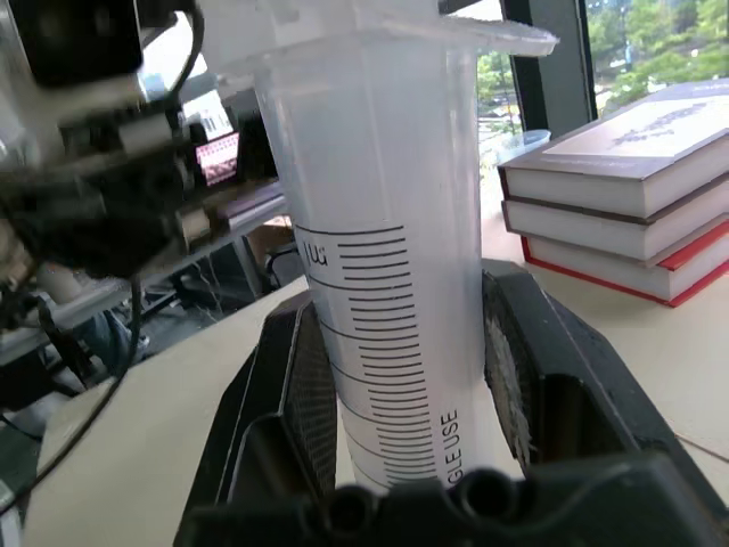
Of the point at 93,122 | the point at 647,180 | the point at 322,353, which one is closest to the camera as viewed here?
the point at 322,353

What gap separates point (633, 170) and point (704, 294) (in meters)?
0.123

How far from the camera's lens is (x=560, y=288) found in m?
0.418

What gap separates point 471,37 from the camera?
2.64 inches

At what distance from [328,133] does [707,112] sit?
458 mm

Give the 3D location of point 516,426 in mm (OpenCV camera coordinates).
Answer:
(24, 23, 69)

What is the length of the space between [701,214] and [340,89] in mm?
386

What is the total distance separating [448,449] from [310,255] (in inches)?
1.95

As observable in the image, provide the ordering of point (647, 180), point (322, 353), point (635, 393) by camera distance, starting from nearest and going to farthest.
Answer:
point (635, 393)
point (322, 353)
point (647, 180)

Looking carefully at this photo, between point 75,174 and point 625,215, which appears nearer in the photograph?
point 75,174

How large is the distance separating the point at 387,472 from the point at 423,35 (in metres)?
0.081

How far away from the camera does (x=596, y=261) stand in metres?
0.393

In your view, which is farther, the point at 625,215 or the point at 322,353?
the point at 625,215

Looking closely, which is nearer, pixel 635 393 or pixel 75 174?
pixel 635 393

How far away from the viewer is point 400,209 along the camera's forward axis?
7.1 cm

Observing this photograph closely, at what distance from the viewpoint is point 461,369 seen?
87 mm

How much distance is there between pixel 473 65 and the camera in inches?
2.79

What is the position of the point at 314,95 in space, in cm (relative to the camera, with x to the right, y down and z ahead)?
(-0.6, -2.6, 6.5)

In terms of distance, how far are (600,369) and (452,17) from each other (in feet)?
0.180

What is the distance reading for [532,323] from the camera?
2.62 inches

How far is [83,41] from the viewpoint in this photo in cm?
12.7

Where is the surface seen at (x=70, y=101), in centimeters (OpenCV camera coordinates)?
(-8.4, -5.0, 13.0)

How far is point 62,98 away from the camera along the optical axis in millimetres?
130
